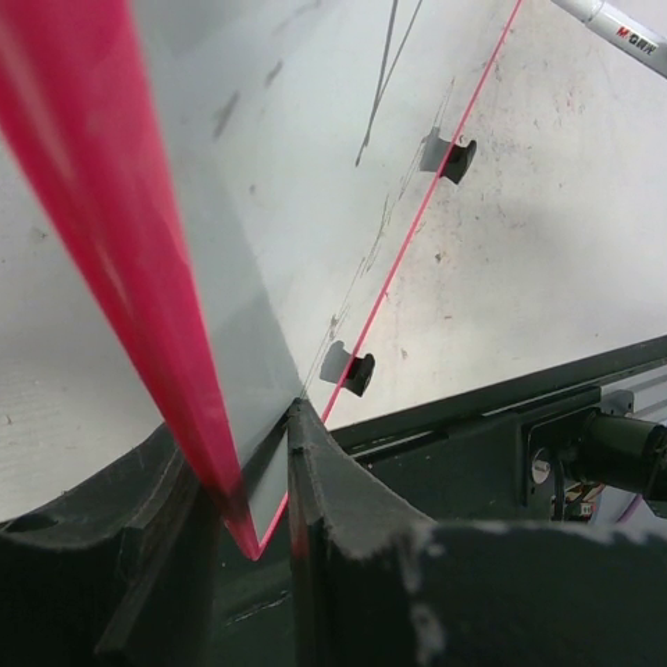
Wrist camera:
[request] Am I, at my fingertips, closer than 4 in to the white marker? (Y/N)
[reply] N.
